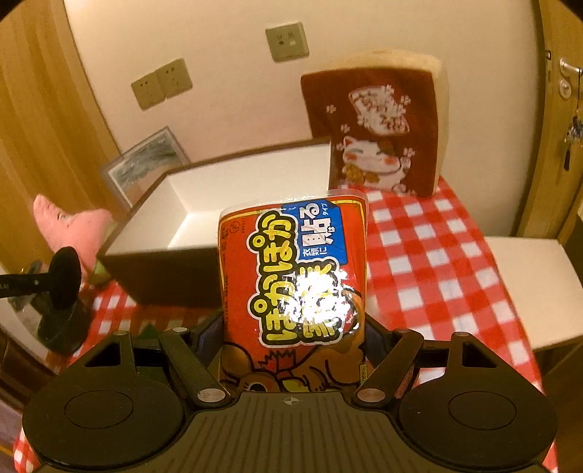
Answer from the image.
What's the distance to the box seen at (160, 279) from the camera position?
33.5cm
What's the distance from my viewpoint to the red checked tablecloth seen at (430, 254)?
34.1cm
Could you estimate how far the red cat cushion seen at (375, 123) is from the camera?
38.5cm
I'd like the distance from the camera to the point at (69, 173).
48.3cm
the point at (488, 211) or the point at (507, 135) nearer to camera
the point at (507, 135)
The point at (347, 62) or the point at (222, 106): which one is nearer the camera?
the point at (347, 62)
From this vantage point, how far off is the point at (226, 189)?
51.0cm
